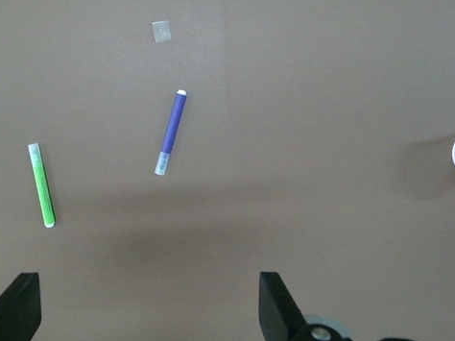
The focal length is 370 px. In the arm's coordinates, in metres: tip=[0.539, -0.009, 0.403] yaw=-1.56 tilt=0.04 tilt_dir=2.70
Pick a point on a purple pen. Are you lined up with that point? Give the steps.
Purple pen: pixel (180, 98)
Spot straight below the gripper: (171, 149)
Gap right in the image ≈ 0.015 m
Gap up in the image ≈ 0.078 m
Image right, in the arm's axes = (cos(yaw), sin(yaw)) = (cos(-1.56), sin(-1.56)) = (0.011, -1.000)
Image up, in the arm's axes = (-sin(yaw), cos(yaw)) = (1.000, 0.011)
Move = gap right * image right + gap up * image up = 0.015 * (0.011, -1.000) + 0.078 * (1.000, 0.011) = (0.078, -0.014) m
Goal = tip + move = (0.539, -0.009) + (0.078, -0.014) = (0.617, -0.023) m
Distance to move = sqrt(0.078^2 + (-0.014)^2) = 0.079 m
Lined up (within 0.02 m)? 0.079 >= 0.02, so no
